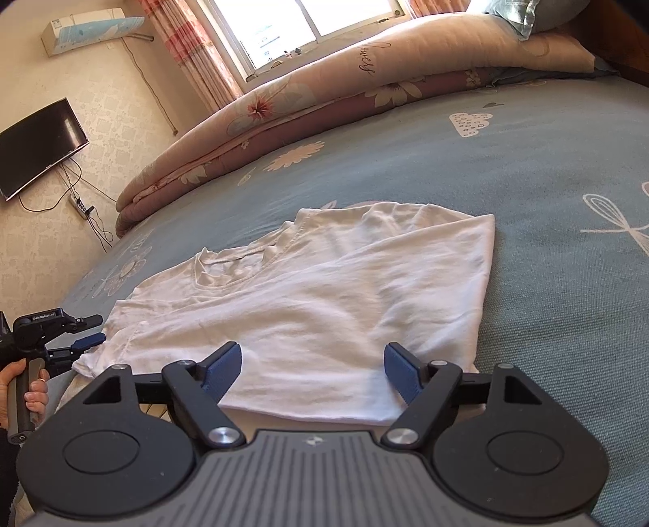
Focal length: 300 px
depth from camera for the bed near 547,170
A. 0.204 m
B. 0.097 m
A

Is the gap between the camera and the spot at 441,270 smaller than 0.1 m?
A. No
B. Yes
A

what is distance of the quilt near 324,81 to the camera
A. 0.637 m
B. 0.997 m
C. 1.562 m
A

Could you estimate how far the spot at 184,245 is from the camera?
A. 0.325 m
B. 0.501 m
B

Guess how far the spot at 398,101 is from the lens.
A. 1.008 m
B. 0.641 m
B

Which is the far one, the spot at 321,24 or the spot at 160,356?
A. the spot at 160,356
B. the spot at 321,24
B

